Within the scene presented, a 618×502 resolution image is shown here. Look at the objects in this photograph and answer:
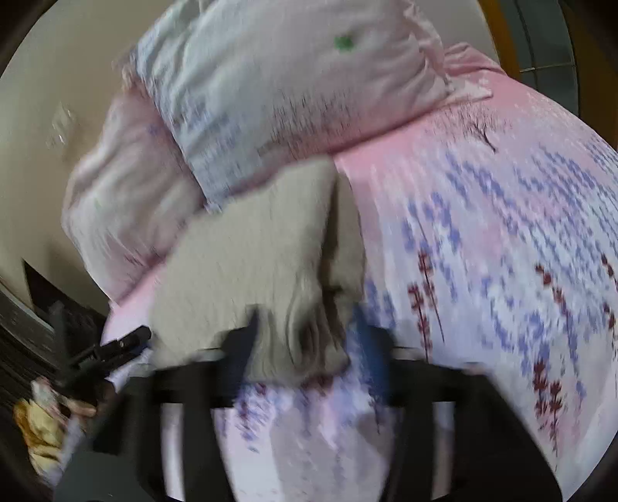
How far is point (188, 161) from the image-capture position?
1.103 ft

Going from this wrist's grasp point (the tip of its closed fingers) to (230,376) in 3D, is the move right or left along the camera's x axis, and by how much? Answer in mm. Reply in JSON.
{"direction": "left", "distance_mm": 28}

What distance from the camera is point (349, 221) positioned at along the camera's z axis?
0.20 metres

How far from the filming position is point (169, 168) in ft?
1.15

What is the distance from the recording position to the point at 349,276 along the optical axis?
16.5 cm

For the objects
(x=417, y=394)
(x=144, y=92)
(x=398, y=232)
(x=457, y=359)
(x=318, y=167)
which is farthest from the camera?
(x=144, y=92)

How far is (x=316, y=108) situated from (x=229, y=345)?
263 mm

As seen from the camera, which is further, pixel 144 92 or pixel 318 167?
pixel 144 92

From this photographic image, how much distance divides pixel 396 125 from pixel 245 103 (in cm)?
19.3

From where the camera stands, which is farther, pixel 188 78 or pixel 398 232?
pixel 188 78

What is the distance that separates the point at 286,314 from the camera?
0.12 m

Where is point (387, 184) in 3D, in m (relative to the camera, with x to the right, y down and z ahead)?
(0.077, -0.067, 0.218)

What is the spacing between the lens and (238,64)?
0.699 feet

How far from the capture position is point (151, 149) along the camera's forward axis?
321mm

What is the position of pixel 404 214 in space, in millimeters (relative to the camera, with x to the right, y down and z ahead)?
(81, -32, 188)

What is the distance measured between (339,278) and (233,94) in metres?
0.26

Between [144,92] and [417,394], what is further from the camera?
[144,92]

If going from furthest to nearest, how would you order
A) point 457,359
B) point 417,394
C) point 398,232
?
point 398,232 > point 457,359 > point 417,394

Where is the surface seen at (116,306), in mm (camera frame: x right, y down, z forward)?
(-629, 175, 578)

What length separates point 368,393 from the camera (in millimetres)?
126

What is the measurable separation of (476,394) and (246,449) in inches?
6.88

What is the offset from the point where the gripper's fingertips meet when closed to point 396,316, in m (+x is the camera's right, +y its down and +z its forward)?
(0.057, 0.006, 0.016)

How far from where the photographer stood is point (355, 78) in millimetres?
213

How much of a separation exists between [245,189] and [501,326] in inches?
13.63

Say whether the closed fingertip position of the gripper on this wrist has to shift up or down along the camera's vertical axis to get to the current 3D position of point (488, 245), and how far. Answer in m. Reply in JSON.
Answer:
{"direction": "up", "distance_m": 0.042}

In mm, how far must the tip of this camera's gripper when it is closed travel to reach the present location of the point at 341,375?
52

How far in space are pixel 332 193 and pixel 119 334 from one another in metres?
0.61
